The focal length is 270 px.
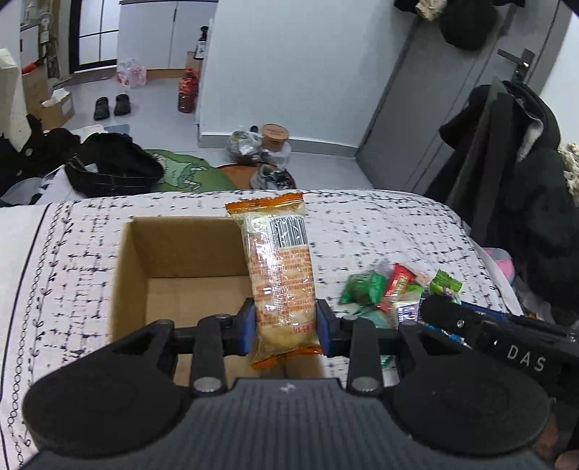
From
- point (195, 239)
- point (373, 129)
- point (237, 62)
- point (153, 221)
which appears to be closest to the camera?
point (153, 221)

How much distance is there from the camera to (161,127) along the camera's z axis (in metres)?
1.30

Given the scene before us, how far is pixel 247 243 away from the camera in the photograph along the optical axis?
0.15m

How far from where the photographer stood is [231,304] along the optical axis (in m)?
0.29

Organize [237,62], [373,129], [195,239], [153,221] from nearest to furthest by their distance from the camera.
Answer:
[153,221]
[195,239]
[237,62]
[373,129]

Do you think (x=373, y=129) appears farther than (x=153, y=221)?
Yes

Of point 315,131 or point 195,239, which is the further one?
point 315,131

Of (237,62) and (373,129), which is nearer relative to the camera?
(237,62)

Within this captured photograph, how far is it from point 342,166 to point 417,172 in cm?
47.0

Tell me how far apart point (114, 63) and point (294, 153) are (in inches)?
88.18

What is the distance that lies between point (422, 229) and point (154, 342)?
0.48 meters

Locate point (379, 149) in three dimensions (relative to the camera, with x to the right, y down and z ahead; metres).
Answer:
(0.506, -0.504, 1.349)

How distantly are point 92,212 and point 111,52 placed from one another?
2.73 metres

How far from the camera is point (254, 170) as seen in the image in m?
1.18

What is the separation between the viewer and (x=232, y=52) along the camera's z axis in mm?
956

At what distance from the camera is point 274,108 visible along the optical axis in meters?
1.23

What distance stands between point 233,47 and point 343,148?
843mm

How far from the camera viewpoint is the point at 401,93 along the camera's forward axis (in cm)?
112.5

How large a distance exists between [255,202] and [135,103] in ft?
6.09

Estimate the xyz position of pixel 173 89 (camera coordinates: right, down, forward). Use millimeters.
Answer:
(-842, -1135, 1641)

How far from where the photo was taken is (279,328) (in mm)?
135

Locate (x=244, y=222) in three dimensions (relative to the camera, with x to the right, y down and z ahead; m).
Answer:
(-0.024, -0.011, 0.150)

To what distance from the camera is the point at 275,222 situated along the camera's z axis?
151 mm
